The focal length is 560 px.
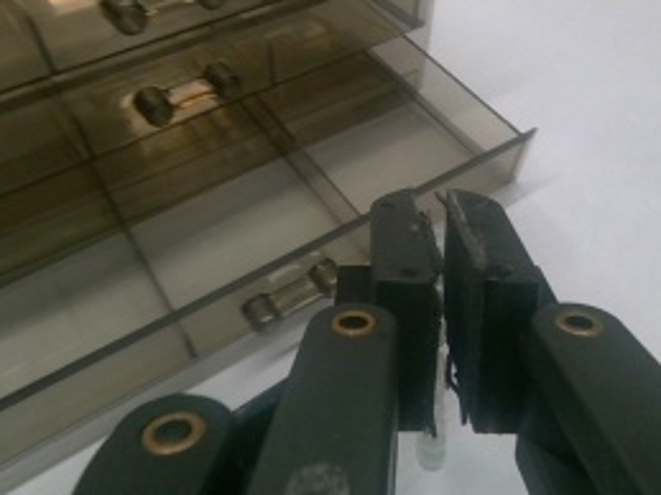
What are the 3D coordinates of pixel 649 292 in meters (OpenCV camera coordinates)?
(0.121, 0.017, 0.201)

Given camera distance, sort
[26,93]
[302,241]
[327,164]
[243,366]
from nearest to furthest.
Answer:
[26,93]
[243,366]
[302,241]
[327,164]

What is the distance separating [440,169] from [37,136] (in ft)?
0.50

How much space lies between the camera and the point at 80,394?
169 mm

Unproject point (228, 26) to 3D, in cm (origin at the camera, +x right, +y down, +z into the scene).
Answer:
(-3.4, -7.4, 18.7)

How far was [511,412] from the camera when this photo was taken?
0.270 ft

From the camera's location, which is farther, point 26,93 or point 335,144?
point 335,144

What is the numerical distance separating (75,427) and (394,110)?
0.18 m

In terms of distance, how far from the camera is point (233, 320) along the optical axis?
184mm

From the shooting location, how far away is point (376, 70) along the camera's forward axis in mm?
265

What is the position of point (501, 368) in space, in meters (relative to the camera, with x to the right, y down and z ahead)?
(0.025, 0.018, 0.081)

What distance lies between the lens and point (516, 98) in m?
0.27

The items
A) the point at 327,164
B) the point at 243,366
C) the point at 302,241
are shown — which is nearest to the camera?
the point at 243,366

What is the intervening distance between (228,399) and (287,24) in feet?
0.43

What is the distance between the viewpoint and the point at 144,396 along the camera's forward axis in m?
0.18

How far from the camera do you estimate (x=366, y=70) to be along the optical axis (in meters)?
0.27

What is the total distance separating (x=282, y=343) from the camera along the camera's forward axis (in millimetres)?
193

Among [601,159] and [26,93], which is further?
[601,159]

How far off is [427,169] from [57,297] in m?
0.15

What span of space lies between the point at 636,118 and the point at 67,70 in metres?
0.25

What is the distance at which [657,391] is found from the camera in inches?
2.32

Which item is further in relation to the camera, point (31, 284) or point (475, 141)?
point (475, 141)

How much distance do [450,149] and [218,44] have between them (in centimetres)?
11.2
